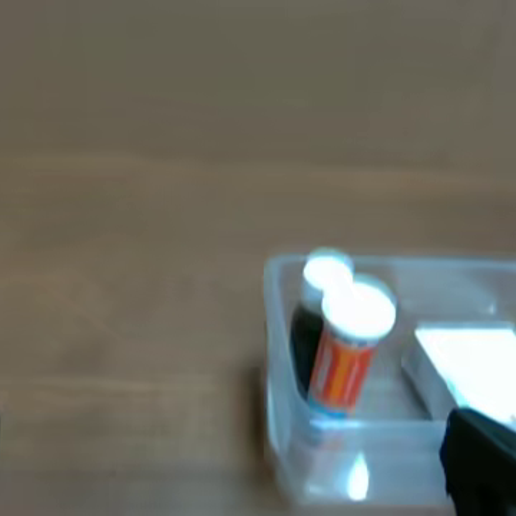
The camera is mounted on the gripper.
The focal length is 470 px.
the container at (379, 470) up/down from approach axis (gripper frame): 0.141 m down
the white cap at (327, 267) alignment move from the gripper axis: 0.064 m right, 0.053 m down
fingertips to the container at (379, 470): 0.196 m
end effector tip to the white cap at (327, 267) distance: 0.194 m
